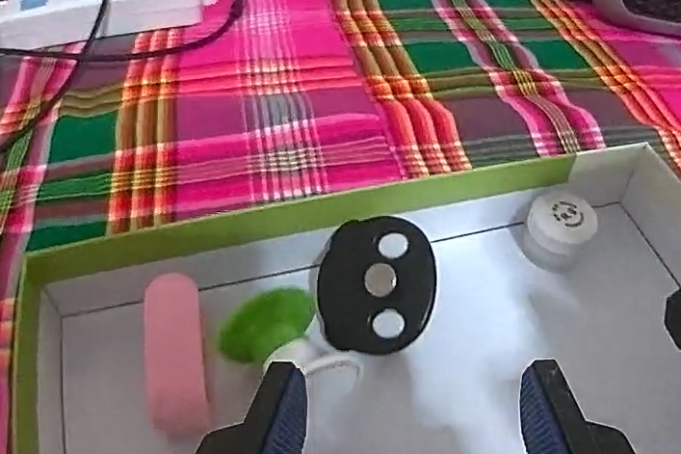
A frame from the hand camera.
Question: For the small white cap located at 559,225, the stationary target, which direction must the pink block located at 173,325 be moved horizontally in the image?
Answer: right

Question: width of the small white cap located at 559,225 less than 2 inches? (Y/N)
Answer: Y

Question: If the robot picked up the small white cap located at 559,225 and carried it over to the pink block located at 173,325, would it move up or down in the image?
Answer: down

